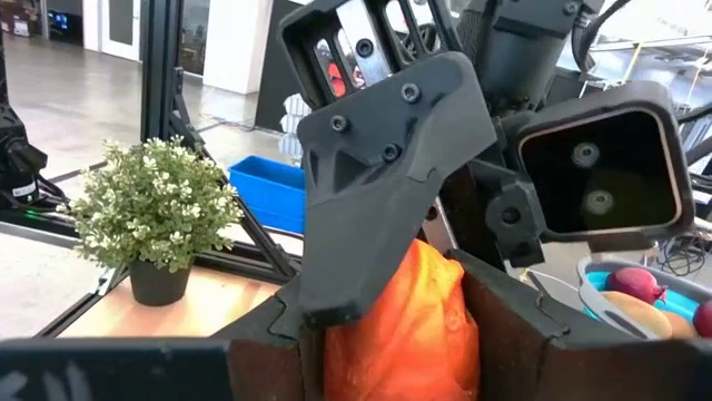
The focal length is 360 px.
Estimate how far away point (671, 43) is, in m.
4.102
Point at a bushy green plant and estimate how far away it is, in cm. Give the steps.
Position in the image: (154, 211)
Edges: (145, 142), (157, 266)
Apparent span = sqrt((157 - 145)^2 + (266 - 142)^2) = 125 px
Real span ≈ 14.2 cm
Depth = focal length * real span / apparent span = 360 * 14.2 / 125 = 40.9 cm
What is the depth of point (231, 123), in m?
4.301
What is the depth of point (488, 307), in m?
0.077
